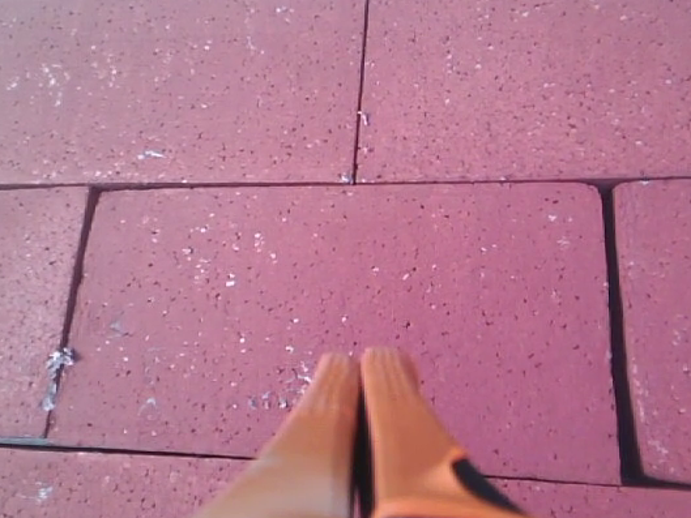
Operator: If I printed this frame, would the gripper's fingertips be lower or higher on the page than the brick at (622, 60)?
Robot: lower
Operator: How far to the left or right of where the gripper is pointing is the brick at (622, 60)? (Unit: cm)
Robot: right 11.5
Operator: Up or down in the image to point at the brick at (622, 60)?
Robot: up
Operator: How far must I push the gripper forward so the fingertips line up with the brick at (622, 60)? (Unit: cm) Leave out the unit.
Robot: 19.0
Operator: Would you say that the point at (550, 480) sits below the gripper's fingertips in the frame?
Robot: yes
